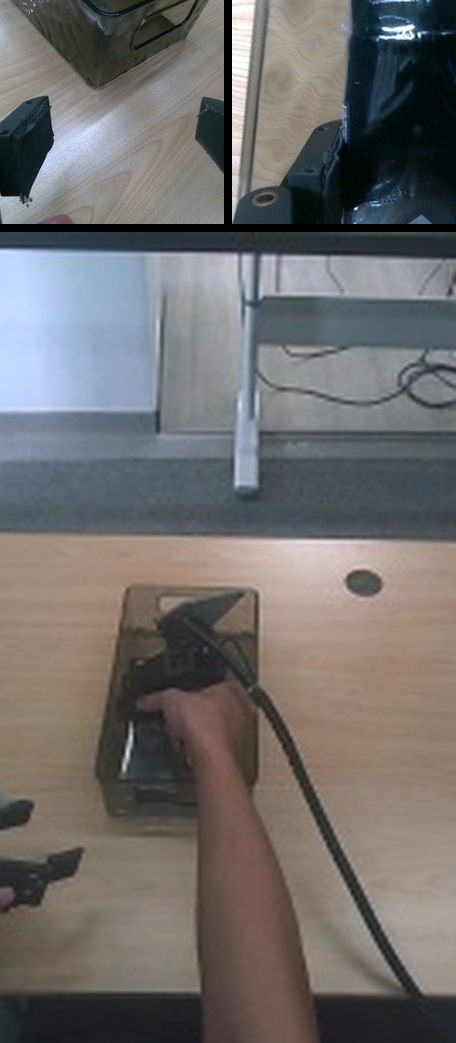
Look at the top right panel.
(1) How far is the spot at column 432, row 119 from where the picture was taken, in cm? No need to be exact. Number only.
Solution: 8
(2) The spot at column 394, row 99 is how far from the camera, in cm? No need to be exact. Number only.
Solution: 8
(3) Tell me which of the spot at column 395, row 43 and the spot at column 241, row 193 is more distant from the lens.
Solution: spot at column 241, row 193
